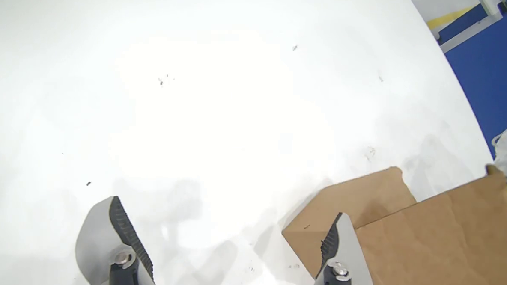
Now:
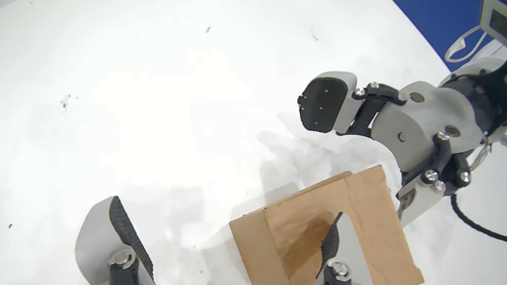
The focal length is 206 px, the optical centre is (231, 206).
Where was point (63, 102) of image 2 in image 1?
[161, 80]
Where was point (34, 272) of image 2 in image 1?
hidden
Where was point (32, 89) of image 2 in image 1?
[135, 59]
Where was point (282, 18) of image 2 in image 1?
[357, 54]
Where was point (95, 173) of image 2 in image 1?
[179, 154]
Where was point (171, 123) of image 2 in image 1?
[252, 125]
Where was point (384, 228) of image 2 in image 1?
[442, 265]
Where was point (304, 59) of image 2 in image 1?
[369, 96]
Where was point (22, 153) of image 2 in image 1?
[115, 117]
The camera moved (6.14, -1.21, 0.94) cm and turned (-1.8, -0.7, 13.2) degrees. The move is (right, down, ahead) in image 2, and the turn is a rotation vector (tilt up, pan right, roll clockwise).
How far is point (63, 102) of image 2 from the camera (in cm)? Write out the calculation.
Match in image 1: (161, 80)
Lens distortion: too large to triangulate
Depth ≈ 17.2 cm
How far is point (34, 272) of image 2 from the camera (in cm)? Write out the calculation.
Match in image 1: hidden, so can't triangulate
Depth ≈ 14.5 cm
